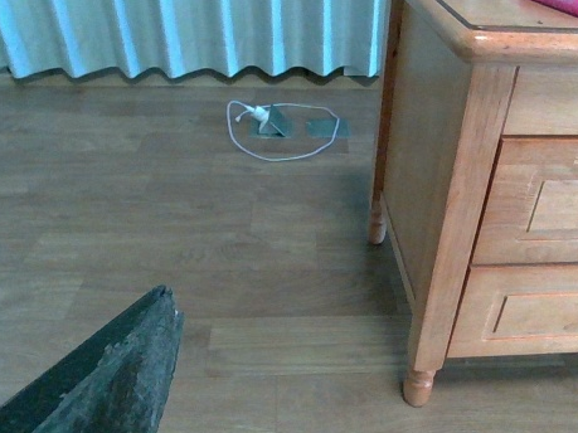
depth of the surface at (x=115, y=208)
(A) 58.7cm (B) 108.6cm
B
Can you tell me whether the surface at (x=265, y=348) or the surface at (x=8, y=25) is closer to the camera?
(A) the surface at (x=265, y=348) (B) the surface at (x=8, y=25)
A
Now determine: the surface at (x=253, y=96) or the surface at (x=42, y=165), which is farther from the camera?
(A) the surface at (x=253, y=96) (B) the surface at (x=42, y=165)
A
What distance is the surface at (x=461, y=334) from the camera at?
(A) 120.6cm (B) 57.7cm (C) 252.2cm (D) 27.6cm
B
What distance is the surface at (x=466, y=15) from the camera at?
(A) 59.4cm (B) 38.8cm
B
